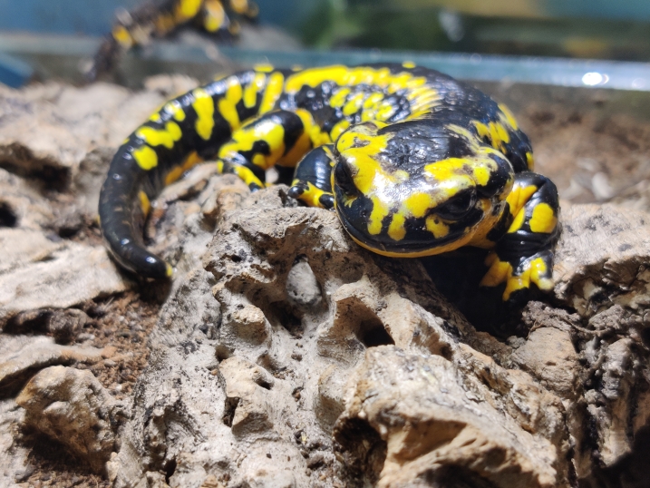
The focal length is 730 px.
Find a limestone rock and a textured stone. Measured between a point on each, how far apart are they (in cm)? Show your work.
Limestone rock: at (305, 357), depth ≈ 15.3 cm
Textured stone: at (72, 412), depth ≈ 15.3 cm
Difference across the image ≈ 5.0 cm
Depth difference = 15.3 - 15.3 = 0.0 cm
Distance = √(difference across the image² + depth difference²) = √(5.0² + 0.0²) = 5.0 cm
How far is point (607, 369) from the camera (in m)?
0.151
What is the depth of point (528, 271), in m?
0.170
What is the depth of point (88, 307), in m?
0.180
